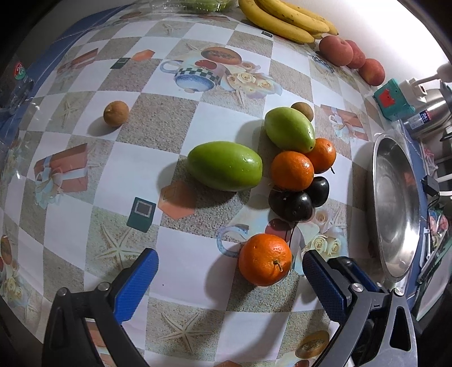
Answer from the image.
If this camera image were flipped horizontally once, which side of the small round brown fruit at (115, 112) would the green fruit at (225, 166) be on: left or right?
Left
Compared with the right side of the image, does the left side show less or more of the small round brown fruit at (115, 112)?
More
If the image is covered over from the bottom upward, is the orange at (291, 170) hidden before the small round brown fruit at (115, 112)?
Yes
